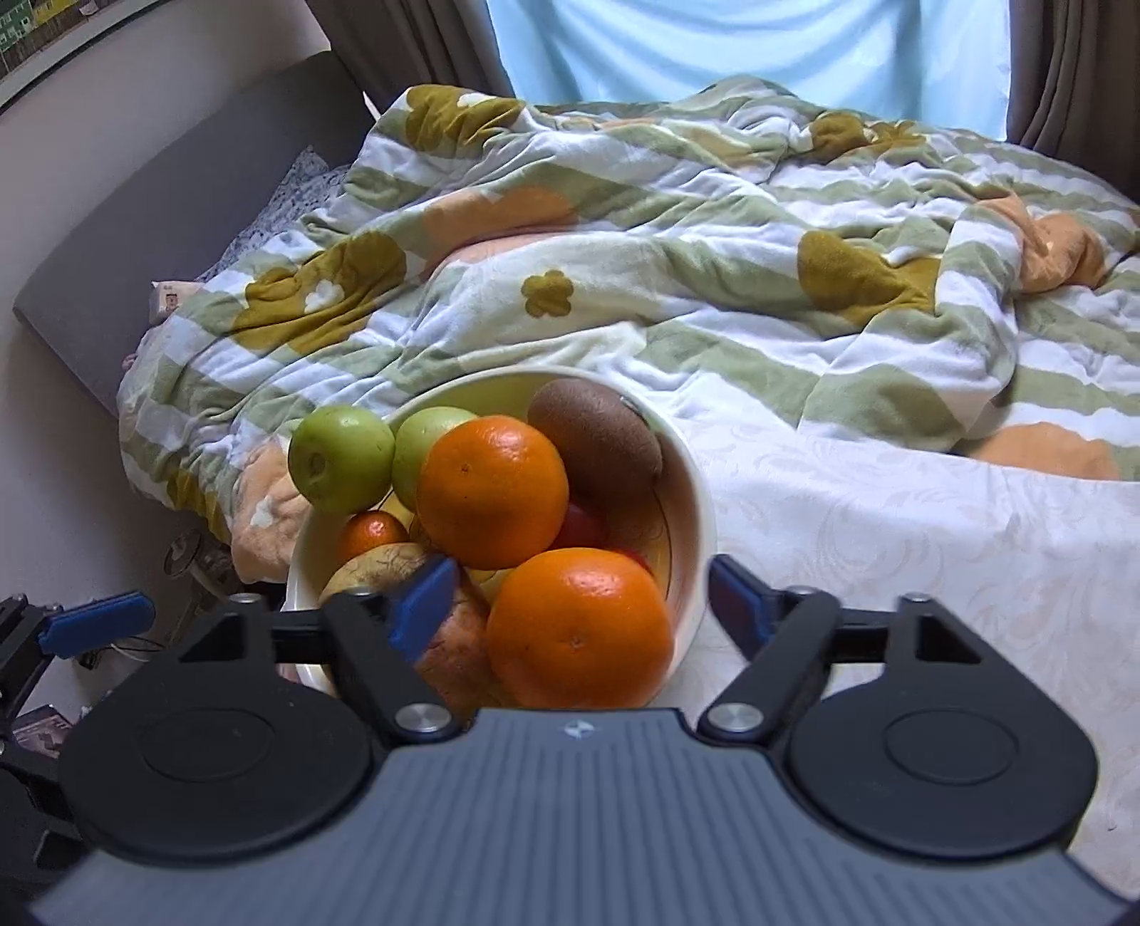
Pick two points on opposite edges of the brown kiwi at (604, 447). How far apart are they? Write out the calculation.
Physical size ≈ 5.7 cm
Endpoints: (559, 379), (634, 493)
Apparent size = √((634 - 559)² + (493 - 379)²) = 136 px
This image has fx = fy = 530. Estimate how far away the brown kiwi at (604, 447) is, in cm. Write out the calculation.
Distance from the camera = focal length · physical size / apparent size = 530 · 5.7 / 136 = 22.2 cm
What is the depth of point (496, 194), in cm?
71.1
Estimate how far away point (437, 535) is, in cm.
18.4
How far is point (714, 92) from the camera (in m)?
0.90
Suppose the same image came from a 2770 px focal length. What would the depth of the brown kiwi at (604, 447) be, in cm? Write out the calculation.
Distance from the camera = focal length · physical size / apparent size = 2770 · 5.7 / 136 = 116.1 cm
